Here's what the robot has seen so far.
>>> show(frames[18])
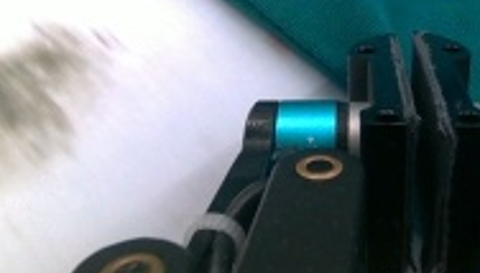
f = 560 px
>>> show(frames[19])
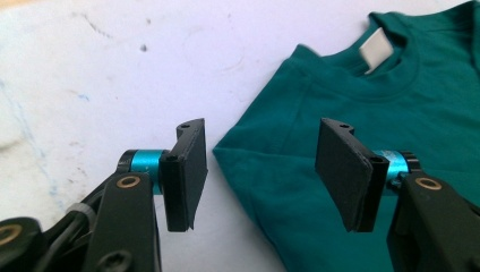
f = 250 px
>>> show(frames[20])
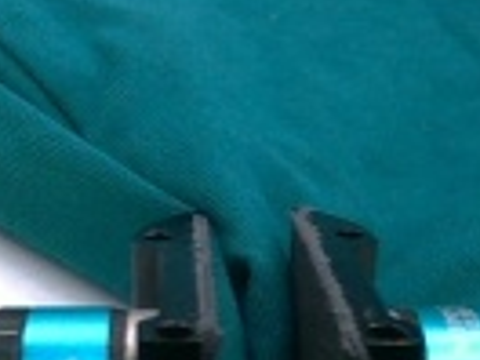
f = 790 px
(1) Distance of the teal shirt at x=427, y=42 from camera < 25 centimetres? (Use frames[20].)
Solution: Yes
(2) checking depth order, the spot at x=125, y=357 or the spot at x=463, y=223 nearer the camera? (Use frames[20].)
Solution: The spot at x=125, y=357
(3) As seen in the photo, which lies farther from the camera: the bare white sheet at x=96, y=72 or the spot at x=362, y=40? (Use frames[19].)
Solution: The spot at x=362, y=40
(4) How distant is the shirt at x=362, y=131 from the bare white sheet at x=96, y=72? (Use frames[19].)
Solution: 18.9 centimetres
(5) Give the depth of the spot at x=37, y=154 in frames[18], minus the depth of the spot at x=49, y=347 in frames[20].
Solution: 3.9 centimetres
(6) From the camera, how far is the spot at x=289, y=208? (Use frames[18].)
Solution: 6.7 centimetres
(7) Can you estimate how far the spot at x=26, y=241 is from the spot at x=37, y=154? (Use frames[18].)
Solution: 1.6 centimetres
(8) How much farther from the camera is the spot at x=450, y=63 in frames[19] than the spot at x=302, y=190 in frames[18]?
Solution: 15.3 centimetres
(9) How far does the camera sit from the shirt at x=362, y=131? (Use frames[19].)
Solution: 16.8 centimetres
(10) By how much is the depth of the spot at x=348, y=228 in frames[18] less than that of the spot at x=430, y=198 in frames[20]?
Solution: 5.9 centimetres
